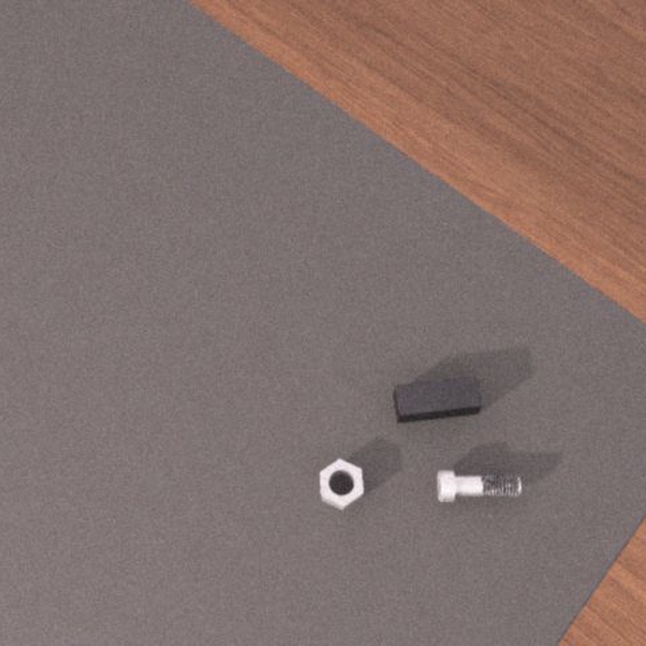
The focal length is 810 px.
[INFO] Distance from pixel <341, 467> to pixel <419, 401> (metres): 0.080 m
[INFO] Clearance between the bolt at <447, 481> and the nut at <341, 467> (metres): 0.059 m
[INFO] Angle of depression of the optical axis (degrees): 67 degrees
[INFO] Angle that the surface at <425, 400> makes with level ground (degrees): 0 degrees
